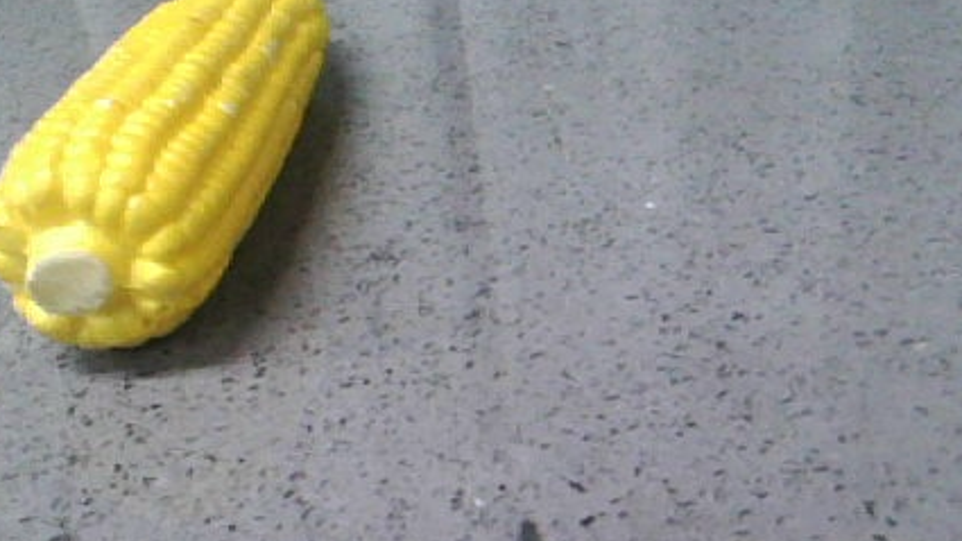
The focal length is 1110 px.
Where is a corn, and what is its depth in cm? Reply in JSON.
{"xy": [116, 213], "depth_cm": 21.4}
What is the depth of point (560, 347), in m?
0.230
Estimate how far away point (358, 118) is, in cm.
33.3
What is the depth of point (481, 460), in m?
0.204
